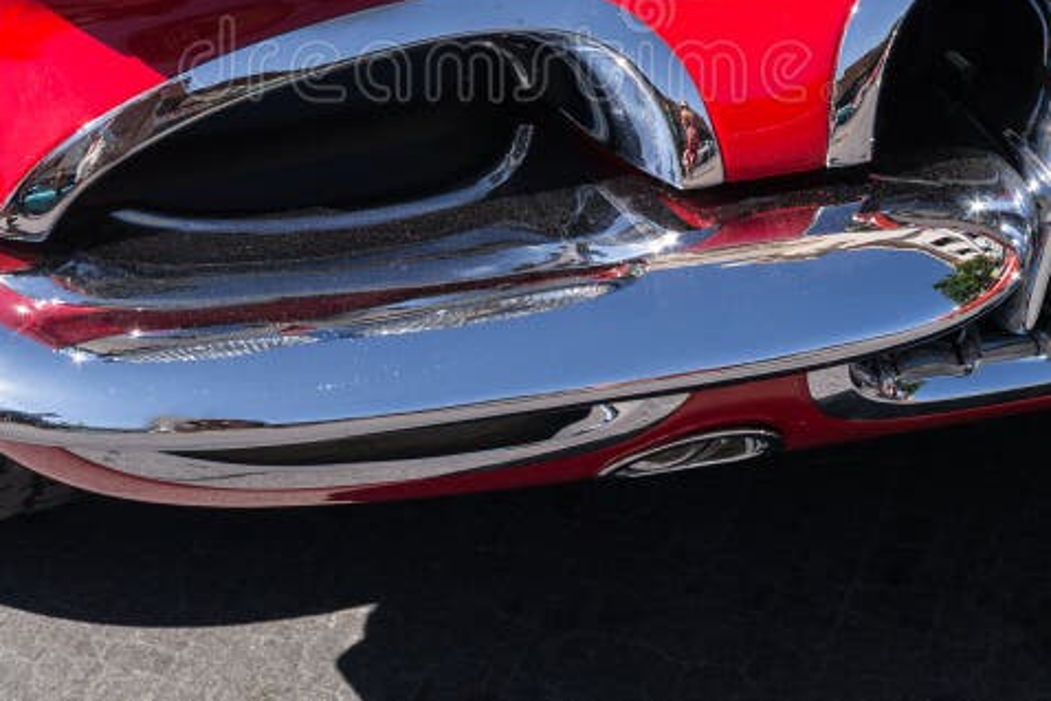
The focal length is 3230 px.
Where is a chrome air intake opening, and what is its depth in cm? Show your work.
Pixel: (350, 154)
Edge pixels: (60, 220), (588, 106)
Apparent span = sqrt((588 - 60)**2 + (220 - 106)**2) = 540 px
Physical span ~ 23.7 cm
Depth = focal length * physical span / apparent span = 3230 * 23.7 / 540 = 141.8 cm
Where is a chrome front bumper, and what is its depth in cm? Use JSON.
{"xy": [361, 313], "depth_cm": 134.7}
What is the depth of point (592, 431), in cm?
140.2
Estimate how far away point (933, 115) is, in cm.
145.8
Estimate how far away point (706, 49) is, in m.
1.365
